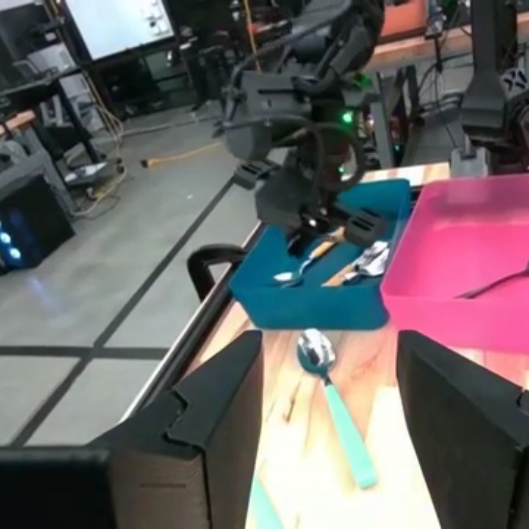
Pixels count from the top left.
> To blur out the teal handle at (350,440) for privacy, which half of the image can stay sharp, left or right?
left
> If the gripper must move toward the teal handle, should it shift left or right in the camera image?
right
